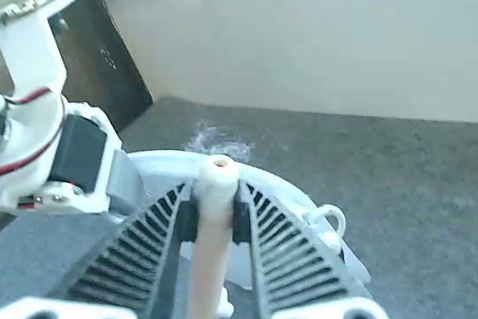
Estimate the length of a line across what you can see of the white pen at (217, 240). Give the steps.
Physical span ≈ 1.1 cm
Edge pixels: (197, 238), (230, 242)
Span in the image = sqrt((230 - 197)^2 + (242 - 238)^2) = 33 px
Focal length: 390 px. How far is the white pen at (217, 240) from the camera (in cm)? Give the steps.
Depth = focal length * physical span / span in the image = 390 * 1.1 / 33 = 13.0 cm
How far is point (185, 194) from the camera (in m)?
0.12
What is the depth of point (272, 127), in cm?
58.8
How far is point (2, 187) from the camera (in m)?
0.17
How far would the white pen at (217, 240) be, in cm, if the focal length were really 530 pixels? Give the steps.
Depth = focal length * physical span / span in the image = 530 * 1.1 / 33 = 17.7 cm
